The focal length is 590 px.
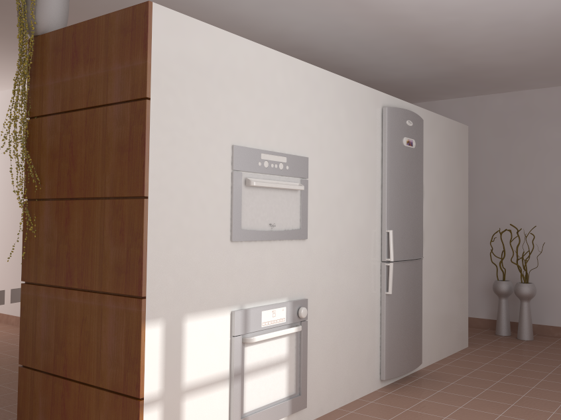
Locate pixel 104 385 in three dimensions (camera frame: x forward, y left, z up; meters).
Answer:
(2.49, 0.73, -0.73)

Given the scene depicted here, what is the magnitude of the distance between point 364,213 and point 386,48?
1.60 m

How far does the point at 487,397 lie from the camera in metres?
3.74

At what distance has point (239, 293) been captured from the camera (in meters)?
2.82

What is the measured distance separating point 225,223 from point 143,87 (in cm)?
73

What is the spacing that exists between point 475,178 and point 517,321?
155cm

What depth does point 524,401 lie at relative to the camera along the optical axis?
3646 mm

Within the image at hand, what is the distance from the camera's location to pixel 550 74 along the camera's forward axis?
533 centimetres

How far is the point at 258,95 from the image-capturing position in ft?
9.63

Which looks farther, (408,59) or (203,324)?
(408,59)

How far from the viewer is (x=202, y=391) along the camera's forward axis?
8.63 feet

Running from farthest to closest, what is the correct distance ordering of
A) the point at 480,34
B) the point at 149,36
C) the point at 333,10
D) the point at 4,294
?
the point at 4,294, the point at 480,34, the point at 333,10, the point at 149,36

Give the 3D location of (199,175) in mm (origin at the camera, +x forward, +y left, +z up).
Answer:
(2612, 359, 151)

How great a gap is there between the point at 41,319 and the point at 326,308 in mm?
1519

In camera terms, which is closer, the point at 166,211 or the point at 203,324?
the point at 166,211

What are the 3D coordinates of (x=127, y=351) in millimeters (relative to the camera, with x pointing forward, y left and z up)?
(2409, 616, -571)

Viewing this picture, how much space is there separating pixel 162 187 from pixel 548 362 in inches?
146

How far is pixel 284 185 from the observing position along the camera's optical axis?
301cm

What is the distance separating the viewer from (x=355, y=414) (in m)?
3.41

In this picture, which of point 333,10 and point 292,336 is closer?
point 292,336

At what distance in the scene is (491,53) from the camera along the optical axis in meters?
4.70

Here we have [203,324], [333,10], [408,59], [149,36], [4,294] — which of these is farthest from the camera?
[4,294]

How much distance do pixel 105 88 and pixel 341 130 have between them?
4.97 ft
